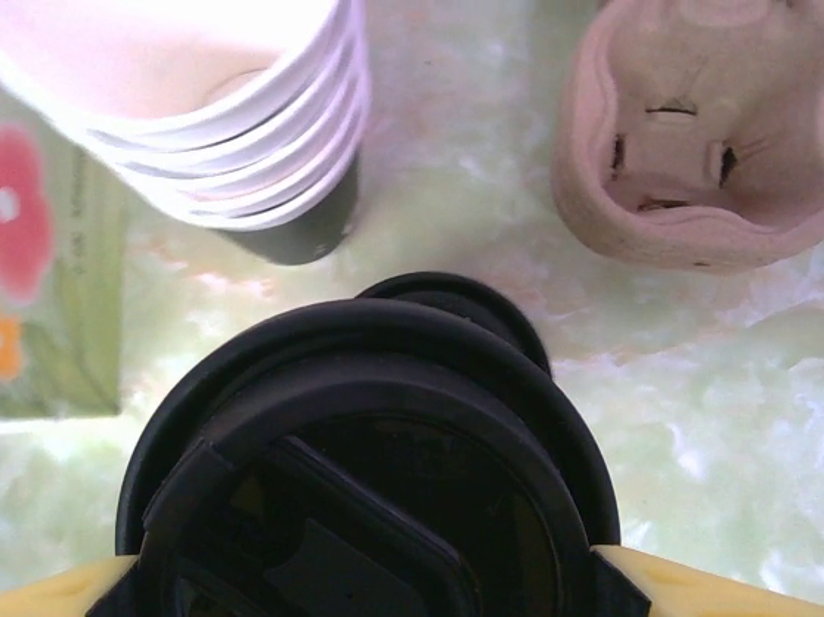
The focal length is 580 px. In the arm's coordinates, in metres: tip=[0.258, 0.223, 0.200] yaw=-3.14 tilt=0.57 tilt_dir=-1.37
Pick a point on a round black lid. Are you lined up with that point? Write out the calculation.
Round black lid: at (366, 509)
Going straight down, the gripper lands at: (366, 580)
Gap right in the image ≈ 0.002 m
Gap up in the image ≈ 0.012 m
Image right, in the arm's axes = (cos(yaw), sin(yaw)) = (cos(-3.14), sin(-3.14)) = (-1.000, -0.002)
Image up, in the arm's axes = (-sin(yaw), cos(yaw)) = (0.002, -1.000)
Move = gap right * image right + gap up * image up = 0.002 * (-1.000, -0.002) + 0.012 * (0.002, -1.000) = (-0.002, -0.012) m
Target = tip + move = (0.258, 0.223) + (-0.002, -0.012) = (0.256, 0.211) m
Distance to move = sqrt((-0.002)^2 + (-0.012)^2) = 0.012 m
Lined up (within 0.02 m)? 0.012 < 0.02, so yes
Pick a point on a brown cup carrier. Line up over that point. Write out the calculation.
Brown cup carrier: at (699, 133)
Going straight down, the gripper lands at: (366, 580)
Gap right in the image ≈ 0.132 m
Gap up in the image ≈ 0.149 m
Image right, in the arm's axes = (cos(yaw), sin(yaw)) = (cos(-3.14), sin(-3.14)) = (-1.000, -0.002)
Image up, in the arm's axes = (-sin(yaw), cos(yaw)) = (0.002, -1.000)
Move = gap right * image right + gap up * image up = 0.132 * (-1.000, -0.002) + 0.149 * (0.002, -1.000) = (-0.132, -0.149) m
Target = tip + move = (0.258, 0.223) + (-0.132, -0.149) = (0.126, 0.074) m
Distance to move = sqrt((-0.132)^2 + (-0.149)^2) = 0.199 m
Lined up to begin with (within 0.02 m)? 0.199 >= 0.02, so no
